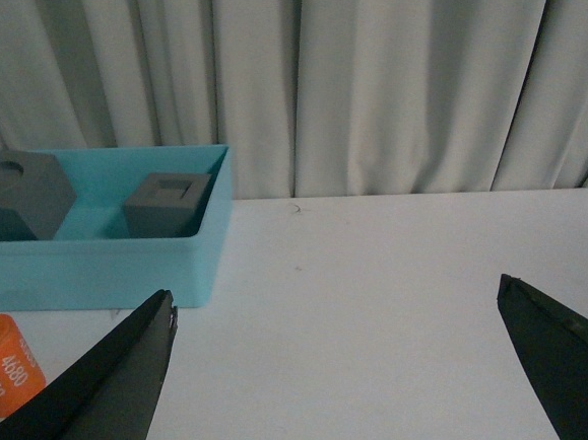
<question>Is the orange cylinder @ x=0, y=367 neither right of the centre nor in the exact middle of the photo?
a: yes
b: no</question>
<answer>a</answer>
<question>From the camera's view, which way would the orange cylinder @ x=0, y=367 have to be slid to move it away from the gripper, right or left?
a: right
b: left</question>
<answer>b</answer>
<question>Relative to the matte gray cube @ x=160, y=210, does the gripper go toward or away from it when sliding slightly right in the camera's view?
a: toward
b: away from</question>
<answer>b</answer>
